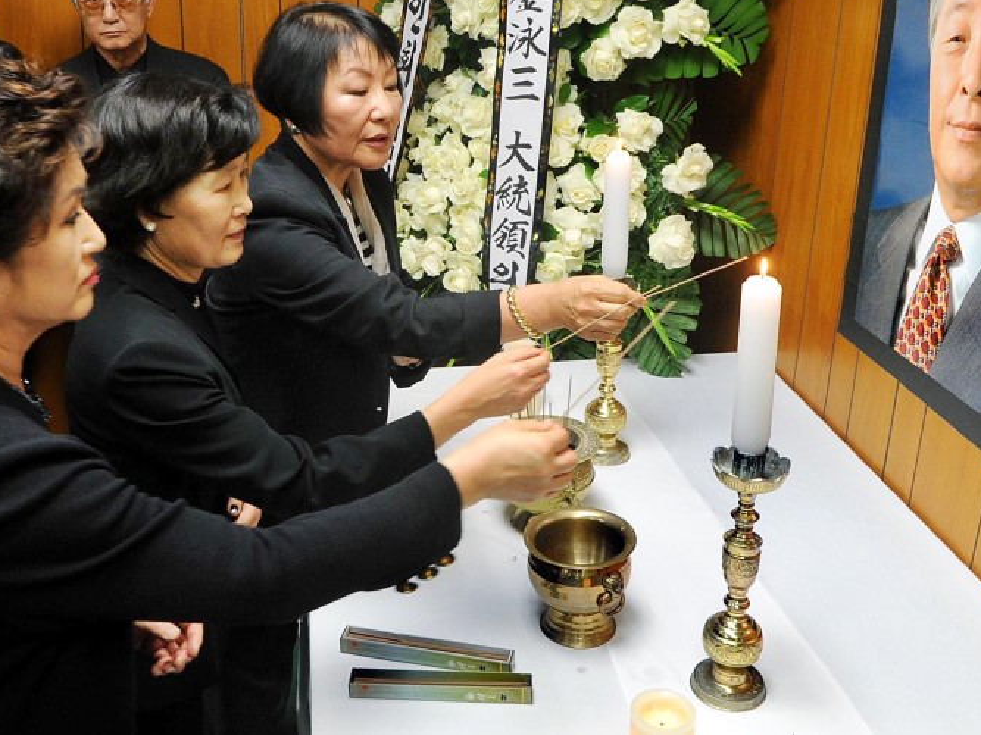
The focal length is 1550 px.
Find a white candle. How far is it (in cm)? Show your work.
Position in the image: (756, 362)
Edges: (749, 453), (764, 265)
Size in pixels = sqrt((764 - 749)^2 + (453 - 265)^2) = 189 px
Actual size ≈ 18.8 cm
Depth = focal length * actual size / size in pixels = 1550 * 18.8 / 189 = 154.2 cm
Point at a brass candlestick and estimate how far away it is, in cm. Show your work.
Position in the image: (740, 572)
Edges: (725, 709), (749, 456)
Size in pixels = sqrt((749 - 725)^2 + (709 - 456)^2) = 254 px
Actual size ≈ 26.8 cm
Depth = focal length * actual size / size in pixels = 1550 * 26.8 / 254 = 163.5 cm
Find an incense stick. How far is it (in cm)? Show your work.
Position in the image: (646, 297)
Edges: (546, 346), (746, 259)
Size in pixels = sqrt((746 - 546)^2 + (346 - 259)^2) = 218 px
Actual size ≈ 27.5 cm
Depth = focal length * actual size / size in pixels = 1550 * 27.5 / 218 = 195.5 cm
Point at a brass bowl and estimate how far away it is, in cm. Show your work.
Position in the image: (580, 572)
Edges: (580, 506), (581, 647)
Size in pixels = sqrt((581 - 580)^2 + (647 - 506)^2) = 141 px
Actual size ≈ 15.6 cm
Depth = focal length * actual size / size in pixels = 1550 * 15.6 / 141 = 171.5 cm
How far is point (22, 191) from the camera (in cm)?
139.4
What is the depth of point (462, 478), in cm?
152.8
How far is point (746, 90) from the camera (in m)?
2.59
